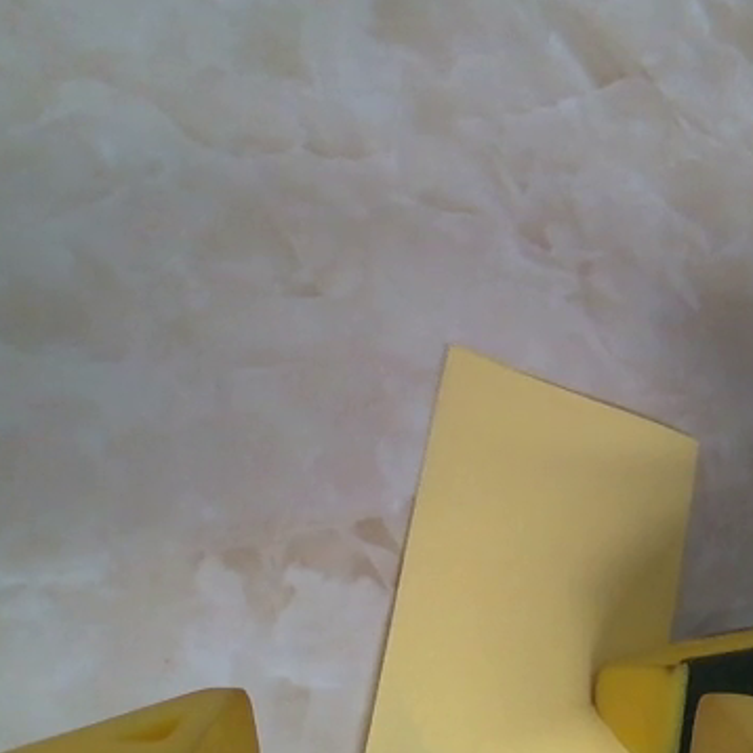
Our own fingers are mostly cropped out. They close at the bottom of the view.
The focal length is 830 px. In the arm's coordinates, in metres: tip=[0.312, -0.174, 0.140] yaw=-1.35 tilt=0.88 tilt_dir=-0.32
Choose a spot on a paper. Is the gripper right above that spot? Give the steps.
Paper: at (524, 615)
Going straight down, the gripper lands at: (193, 693)
Offset right in the picture ~ 0.094 m
Offset up in the picture ~ 0.022 m
Picture right, in the arm's axes = (cos(yaw), sin(yaw)) = (cos(-1.35), sin(-1.35)) = (0.219, -0.976)
Picture up, in the arm's axes = (-sin(yaw), cos(yaw)) = (0.976, 0.219)
Move = offset right * picture right + offset up * picture up = 0.094 * (0.219, -0.976) + 0.022 * (0.976, 0.219) = (0.042, -0.087) m
Target = tip + move = (0.312, -0.174) + (0.042, -0.087) = (0.354, -0.261) m
Length of the move = sqrt(0.042**2 + (-0.087)**2) = 0.097 m
Lined up (within 0.02 m)? 0.097 >= 0.02, so no
